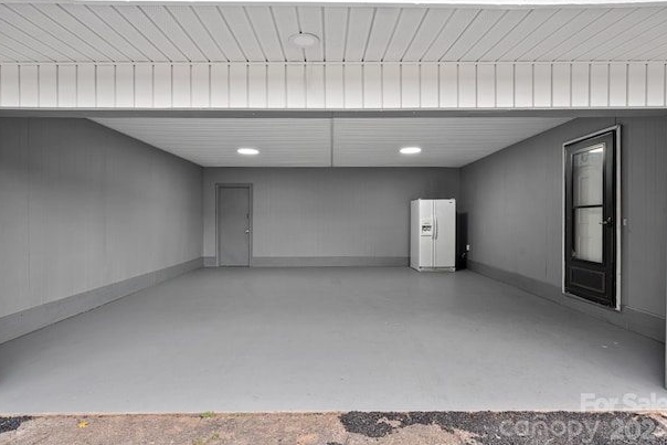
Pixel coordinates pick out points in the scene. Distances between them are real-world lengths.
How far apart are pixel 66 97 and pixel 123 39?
26.6 inches

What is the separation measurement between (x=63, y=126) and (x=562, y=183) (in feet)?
20.4

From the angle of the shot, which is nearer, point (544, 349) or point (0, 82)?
point (0, 82)

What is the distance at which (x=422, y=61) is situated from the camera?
2391 mm

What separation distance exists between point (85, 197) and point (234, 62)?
3.22 meters

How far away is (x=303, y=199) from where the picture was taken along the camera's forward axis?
860 centimetres

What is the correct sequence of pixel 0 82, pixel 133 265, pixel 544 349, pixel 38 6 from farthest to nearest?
1. pixel 133 265
2. pixel 544 349
3. pixel 0 82
4. pixel 38 6

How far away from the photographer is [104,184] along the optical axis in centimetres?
480

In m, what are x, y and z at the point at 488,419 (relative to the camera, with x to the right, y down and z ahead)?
(0.91, 1.15, 2.05)

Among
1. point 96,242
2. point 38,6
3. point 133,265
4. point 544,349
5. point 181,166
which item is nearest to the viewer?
point 38,6

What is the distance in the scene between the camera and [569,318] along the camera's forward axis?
13.3 ft

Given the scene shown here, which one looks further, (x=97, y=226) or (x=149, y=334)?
(x=97, y=226)

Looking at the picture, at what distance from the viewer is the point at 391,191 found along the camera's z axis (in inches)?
337

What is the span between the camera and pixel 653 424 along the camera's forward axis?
78.1 inches

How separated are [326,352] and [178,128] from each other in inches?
147

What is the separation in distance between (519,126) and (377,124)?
1.98m

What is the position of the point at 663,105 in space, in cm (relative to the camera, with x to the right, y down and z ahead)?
(218, -77, 228)

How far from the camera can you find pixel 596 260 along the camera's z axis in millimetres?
4063

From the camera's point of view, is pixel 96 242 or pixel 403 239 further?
pixel 403 239

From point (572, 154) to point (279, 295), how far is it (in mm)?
4467

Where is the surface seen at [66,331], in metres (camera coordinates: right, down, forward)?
(-2.73, 1.12, 3.68)

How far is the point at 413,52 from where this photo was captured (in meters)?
2.26

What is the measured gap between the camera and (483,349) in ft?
10.2
